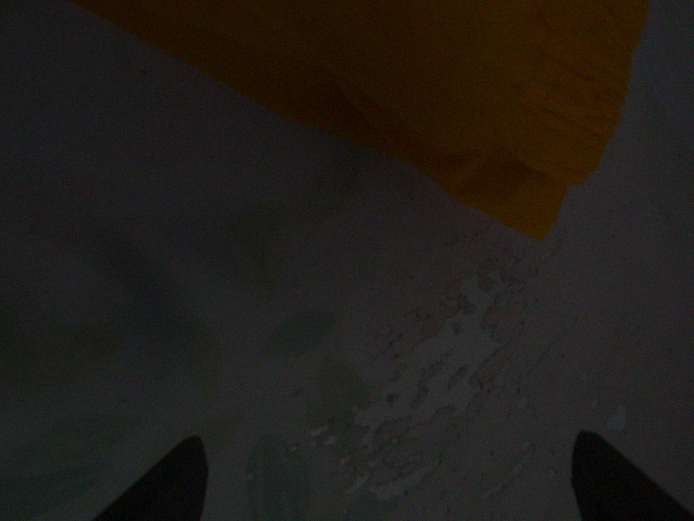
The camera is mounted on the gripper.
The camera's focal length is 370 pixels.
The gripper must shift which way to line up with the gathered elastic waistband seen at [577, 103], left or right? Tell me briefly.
Going by the photo, right.

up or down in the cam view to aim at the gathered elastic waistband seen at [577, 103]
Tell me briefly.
Up, in the image.

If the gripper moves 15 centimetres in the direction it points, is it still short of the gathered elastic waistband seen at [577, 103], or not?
Nope.

